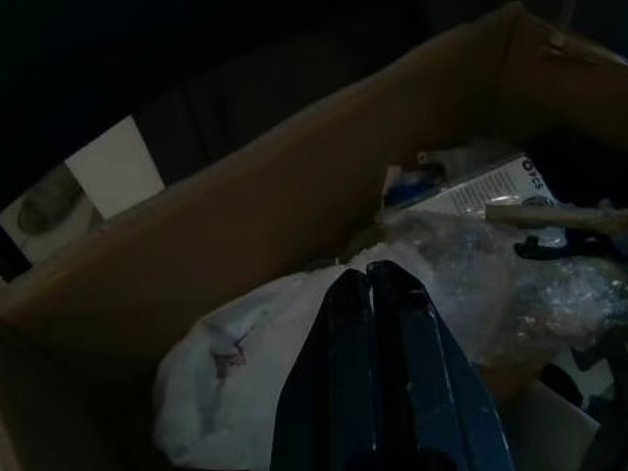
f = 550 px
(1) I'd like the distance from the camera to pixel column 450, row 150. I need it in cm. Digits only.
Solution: 45.5
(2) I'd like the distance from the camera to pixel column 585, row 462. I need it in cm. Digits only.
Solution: 32.5
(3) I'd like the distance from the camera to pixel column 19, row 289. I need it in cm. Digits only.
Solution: 30.4
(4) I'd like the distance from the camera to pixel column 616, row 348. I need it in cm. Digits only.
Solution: 34.0
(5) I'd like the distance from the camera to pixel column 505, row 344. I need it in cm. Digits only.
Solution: 33.0
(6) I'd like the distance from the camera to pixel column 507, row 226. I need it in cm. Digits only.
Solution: 35.7
